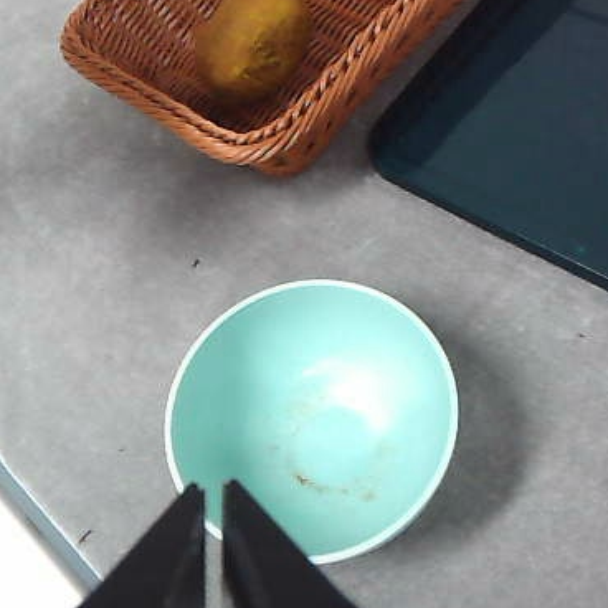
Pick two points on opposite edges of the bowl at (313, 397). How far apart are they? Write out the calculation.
Actual span ≈ 11.8 cm
Edges: (174, 380), (450, 453)
Span in pixels = √((450 - 174)² + (453 - 380)²) = 285 px
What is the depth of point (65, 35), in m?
0.448
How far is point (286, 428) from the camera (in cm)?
35.3
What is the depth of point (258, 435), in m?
0.350
